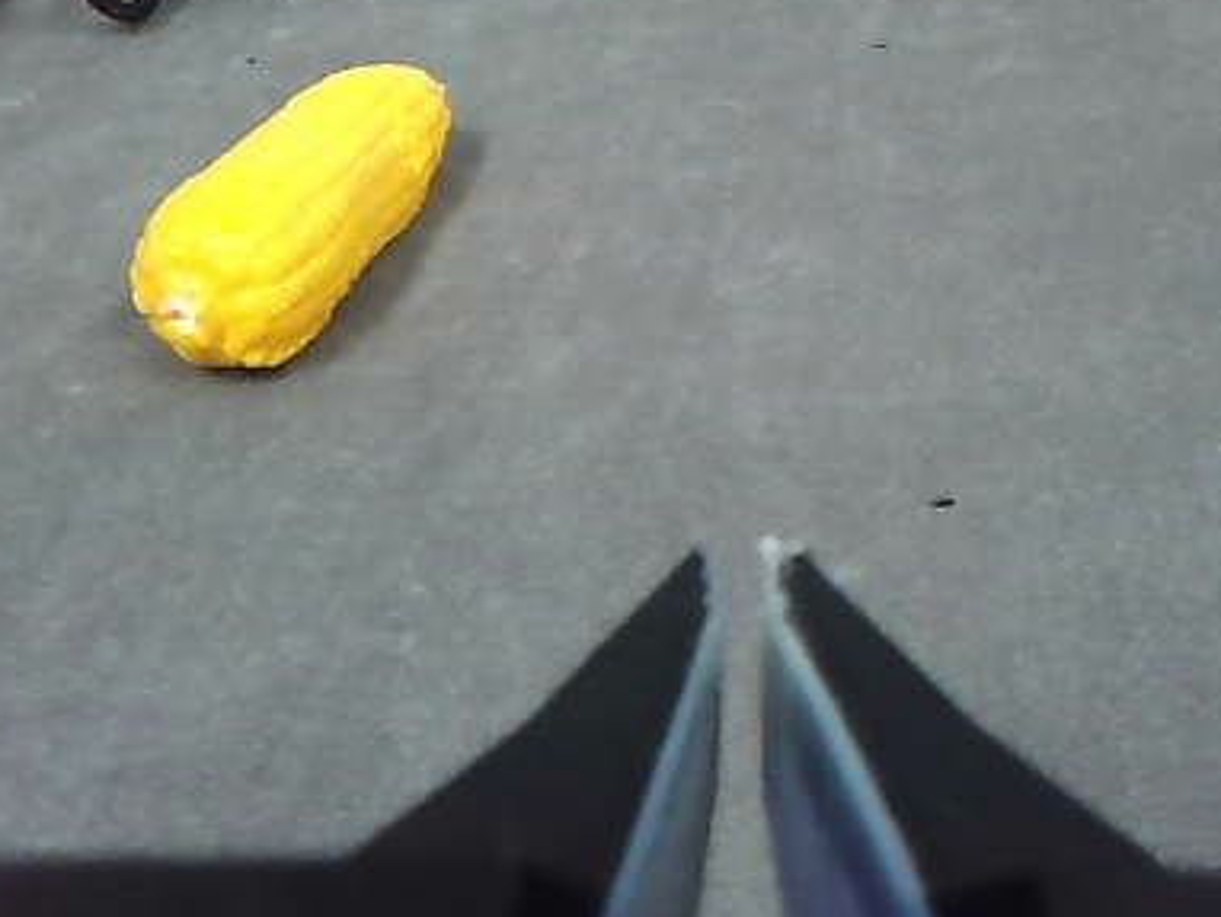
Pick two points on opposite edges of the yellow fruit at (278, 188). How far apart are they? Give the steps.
True span: about 4.6 cm
Endpoints: (233, 144), (360, 270)
Span in pixels = sqrt((360 - 233)^2 + (270 - 144)^2) = 179 px
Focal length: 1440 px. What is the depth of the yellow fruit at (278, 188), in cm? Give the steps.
Depth = focal length * true span / span in pixels = 1440 * 4.6 / 179 = 37.0 cm
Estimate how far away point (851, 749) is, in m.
0.091
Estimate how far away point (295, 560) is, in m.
0.302
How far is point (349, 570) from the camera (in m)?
0.299
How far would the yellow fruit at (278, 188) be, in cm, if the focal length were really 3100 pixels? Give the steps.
Depth = focal length * true span / span in pixels = 3100 * 4.6 / 179 = 79.7 cm
